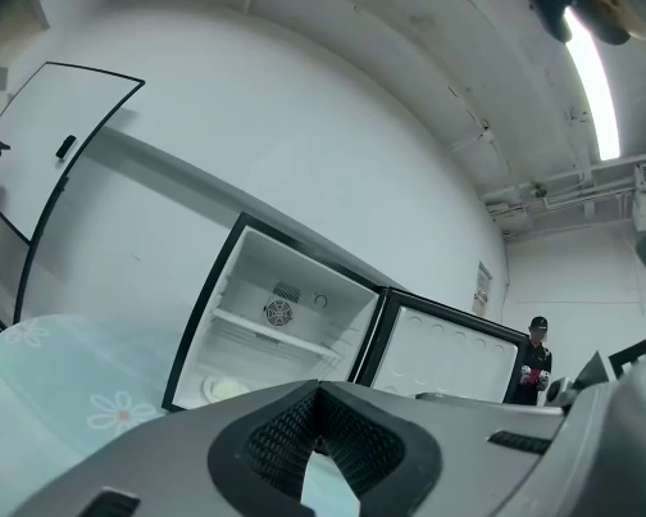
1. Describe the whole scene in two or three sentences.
A wide, tilted view from a gripper shows a room with plain white walls and exposed pipes along the ceiling. A small appliance with a dark frame stands open against the wall, next to a pale green surface with a flower pattern. Someone in dark clothes and a cap is in the background on the right.
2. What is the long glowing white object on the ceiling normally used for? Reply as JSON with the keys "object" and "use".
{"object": "ceiling light", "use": "lighting the room"}
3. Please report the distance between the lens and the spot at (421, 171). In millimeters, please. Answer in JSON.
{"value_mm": 1442}
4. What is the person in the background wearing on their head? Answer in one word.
Cap
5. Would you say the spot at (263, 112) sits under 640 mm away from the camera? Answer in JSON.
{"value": false}
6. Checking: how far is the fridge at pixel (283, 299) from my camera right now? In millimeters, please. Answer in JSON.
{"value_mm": 595}
